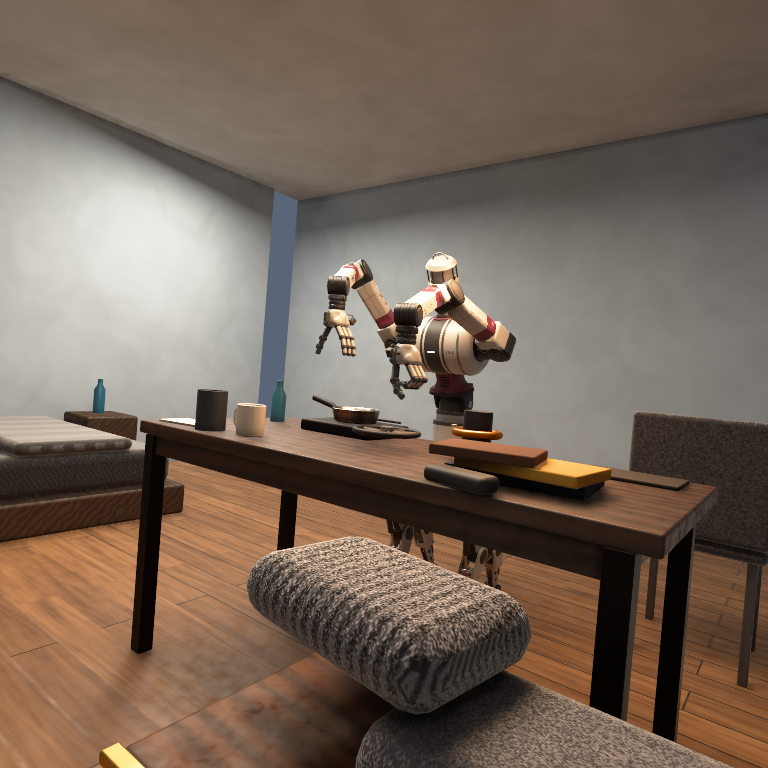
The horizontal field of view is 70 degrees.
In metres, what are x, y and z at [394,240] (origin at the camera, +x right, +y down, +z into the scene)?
(0.100, -1.362, 5.205)

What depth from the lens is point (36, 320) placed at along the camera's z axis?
159.48 inches

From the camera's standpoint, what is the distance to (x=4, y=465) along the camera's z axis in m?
2.644

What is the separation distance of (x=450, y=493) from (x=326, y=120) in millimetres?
3712

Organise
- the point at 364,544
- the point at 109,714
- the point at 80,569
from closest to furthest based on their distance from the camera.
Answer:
the point at 364,544
the point at 109,714
the point at 80,569

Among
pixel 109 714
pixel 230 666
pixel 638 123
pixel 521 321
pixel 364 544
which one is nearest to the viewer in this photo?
pixel 364 544

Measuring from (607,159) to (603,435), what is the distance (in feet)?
6.645

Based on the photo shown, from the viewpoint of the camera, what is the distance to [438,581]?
0.844 meters

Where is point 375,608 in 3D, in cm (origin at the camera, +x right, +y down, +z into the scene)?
(-1.1, 30.2, 73.7)

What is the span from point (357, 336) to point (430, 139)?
1967mm

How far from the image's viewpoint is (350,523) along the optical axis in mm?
3443

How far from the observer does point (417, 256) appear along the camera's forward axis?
5.037 m

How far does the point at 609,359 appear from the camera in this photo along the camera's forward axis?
397.5 cm

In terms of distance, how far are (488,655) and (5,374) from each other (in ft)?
14.111

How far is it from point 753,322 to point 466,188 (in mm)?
2445

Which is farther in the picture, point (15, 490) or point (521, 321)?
point (521, 321)

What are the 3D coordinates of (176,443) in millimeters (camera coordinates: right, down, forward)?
(-631, 181, 1668)

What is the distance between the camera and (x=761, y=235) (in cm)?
344.3

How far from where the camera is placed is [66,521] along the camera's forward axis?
111.94 inches

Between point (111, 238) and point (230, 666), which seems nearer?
point (230, 666)

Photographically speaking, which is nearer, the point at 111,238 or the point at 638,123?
the point at 638,123

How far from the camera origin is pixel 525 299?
4.383 meters

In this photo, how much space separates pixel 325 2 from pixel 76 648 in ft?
9.860
